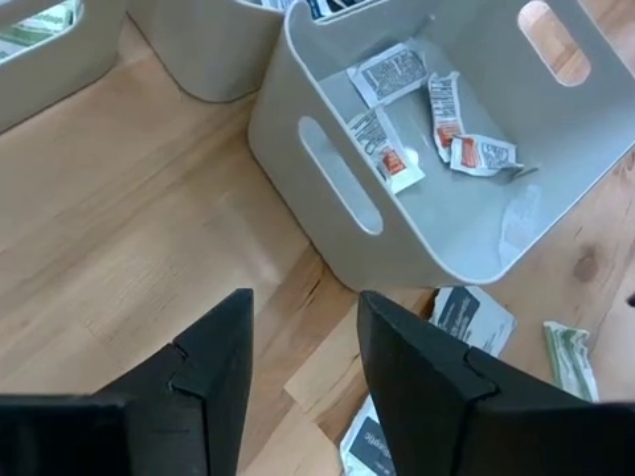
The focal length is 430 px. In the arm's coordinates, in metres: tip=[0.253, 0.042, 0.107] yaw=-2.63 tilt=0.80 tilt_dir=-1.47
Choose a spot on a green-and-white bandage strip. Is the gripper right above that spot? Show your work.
Green-and-white bandage strip: at (574, 381)
Spot straight below the gripper: (205, 357)
Offset right in the image ≈ 0.239 m
Offset up in the image ≈ -0.007 m
Image right, in the arm's axes = (cos(yaw), sin(yaw)) = (cos(-2.63), sin(-2.63)) = (-0.872, -0.490)
Image up, in the arm's axes = (-sin(yaw), cos(yaw)) = (0.490, -0.872)
Move = offset right × image right + offset up × image up = 0.239 × (-0.872, -0.490) + (-0.007) × (0.490, -0.872) = (-0.212, -0.111) m
Target = tip + move = (0.253, 0.042) + (-0.212, -0.111) = (0.041, -0.069) m
Length of the move = √((-0.212)² + (-0.111)²) = 0.239 m
Lined up (within 0.02 m)? 0.239 ≥ 0.02, so no
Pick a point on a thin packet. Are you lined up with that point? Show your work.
Thin packet: at (483, 156)
Spot straight below the gripper: (205, 357)
Offset right in the image ≈ 0.180 m
Offset up in the image ≈ 0.137 m
Image right, in the arm's axes = (cos(yaw), sin(yaw)) = (cos(-2.63), sin(-2.63)) = (-0.872, -0.490)
Image up, in the arm's axes = (-sin(yaw), cos(yaw)) = (0.490, -0.872)
Move = offset right × image right + offset up × image up = 0.180 × (-0.872, -0.490) + 0.137 × (0.490, -0.872) = (-0.090, -0.208) m
Target = tip + move = (0.253, 0.042) + (-0.090, -0.208) = (0.163, -0.166) m
Length of the move = √((-0.090)² + (-0.208)²) = 0.227 m
Lined up (within 0.02 m)? 0.227 ≥ 0.02, so no
